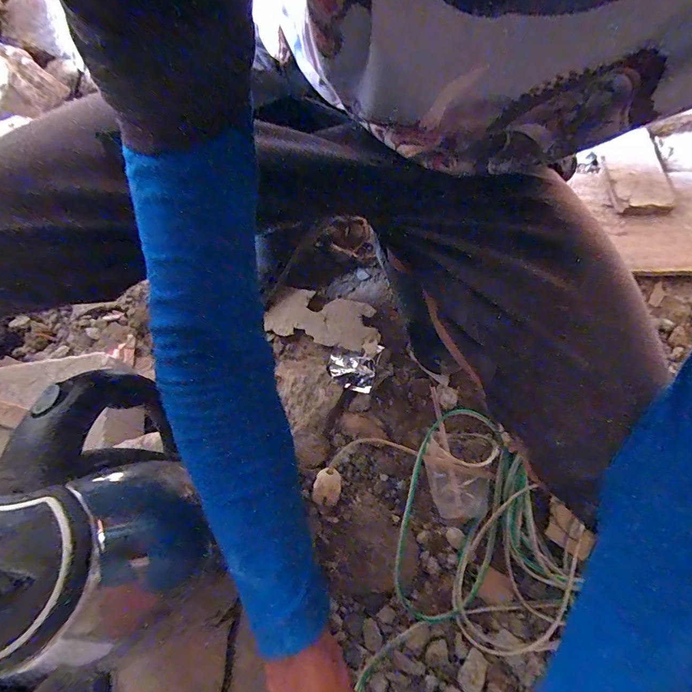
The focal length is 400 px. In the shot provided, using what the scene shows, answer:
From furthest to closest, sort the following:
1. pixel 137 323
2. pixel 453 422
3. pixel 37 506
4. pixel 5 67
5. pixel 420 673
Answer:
pixel 5 67
pixel 137 323
pixel 453 422
pixel 420 673
pixel 37 506

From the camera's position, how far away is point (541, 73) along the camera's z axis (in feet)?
0.716

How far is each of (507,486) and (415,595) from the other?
0.599ft

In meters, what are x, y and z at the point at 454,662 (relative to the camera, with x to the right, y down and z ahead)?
(0.128, 0.375, 0.448)

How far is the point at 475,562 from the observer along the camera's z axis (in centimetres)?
49.7

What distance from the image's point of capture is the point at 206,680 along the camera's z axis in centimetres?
36.2

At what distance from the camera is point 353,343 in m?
0.607

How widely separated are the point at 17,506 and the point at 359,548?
390 millimetres

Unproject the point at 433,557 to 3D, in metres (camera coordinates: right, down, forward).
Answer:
(0.114, 0.278, 0.503)

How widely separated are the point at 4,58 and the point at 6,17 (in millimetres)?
172

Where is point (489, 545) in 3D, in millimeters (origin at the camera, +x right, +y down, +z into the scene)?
(189, 262, 503)

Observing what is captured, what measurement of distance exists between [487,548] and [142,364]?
0.560 metres

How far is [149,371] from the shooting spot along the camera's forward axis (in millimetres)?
608

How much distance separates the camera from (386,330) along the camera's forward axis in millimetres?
617

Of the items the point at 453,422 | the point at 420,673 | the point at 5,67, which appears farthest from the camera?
the point at 5,67

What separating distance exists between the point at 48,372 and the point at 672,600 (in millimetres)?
645

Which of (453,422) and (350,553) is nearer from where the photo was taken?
(350,553)

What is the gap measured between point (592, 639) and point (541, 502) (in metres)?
0.301

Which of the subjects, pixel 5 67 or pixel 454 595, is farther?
pixel 5 67

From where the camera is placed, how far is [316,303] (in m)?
0.648

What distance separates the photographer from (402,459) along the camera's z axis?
55.1 cm

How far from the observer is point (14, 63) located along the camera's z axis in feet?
2.581

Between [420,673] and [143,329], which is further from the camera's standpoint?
[143,329]
